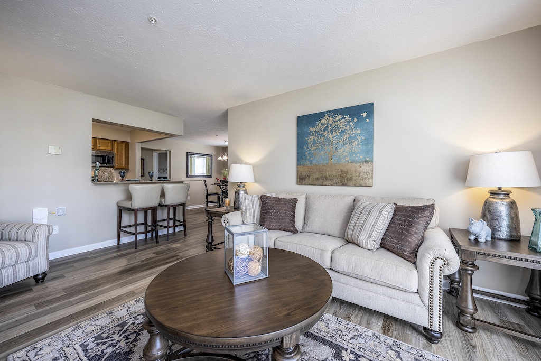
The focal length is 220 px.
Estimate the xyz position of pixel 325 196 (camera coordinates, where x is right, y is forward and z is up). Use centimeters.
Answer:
(68, 275, -20)

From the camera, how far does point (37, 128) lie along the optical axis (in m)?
2.98

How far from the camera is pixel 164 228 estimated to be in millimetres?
4168

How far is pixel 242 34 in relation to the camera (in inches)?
78.5

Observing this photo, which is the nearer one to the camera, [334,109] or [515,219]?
[515,219]

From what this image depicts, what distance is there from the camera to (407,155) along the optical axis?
247 centimetres

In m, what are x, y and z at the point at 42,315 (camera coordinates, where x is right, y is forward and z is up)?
(-1.87, 1.83, -1.11)

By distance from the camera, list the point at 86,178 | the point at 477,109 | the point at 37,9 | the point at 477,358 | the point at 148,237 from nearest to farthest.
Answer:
the point at 477,358 < the point at 37,9 < the point at 477,109 < the point at 86,178 < the point at 148,237

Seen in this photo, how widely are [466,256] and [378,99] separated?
181 cm

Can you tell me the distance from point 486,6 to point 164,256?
4.24 m

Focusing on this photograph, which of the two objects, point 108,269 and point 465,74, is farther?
point 108,269

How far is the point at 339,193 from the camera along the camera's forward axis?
9.62 ft

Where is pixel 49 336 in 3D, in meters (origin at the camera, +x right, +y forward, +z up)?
(-1.56, 1.58, -1.11)

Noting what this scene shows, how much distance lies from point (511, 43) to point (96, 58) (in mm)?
4045

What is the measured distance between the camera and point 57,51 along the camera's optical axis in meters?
2.25

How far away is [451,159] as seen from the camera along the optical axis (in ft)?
7.38

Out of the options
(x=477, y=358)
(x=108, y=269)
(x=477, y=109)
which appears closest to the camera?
(x=477, y=358)

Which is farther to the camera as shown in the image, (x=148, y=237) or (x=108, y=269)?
(x=148, y=237)

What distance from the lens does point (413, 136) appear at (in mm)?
2430

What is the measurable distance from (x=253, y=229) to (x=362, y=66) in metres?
2.31

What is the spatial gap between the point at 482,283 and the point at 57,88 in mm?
5630

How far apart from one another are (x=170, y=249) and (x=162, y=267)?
725 mm

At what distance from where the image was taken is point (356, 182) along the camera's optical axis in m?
2.78
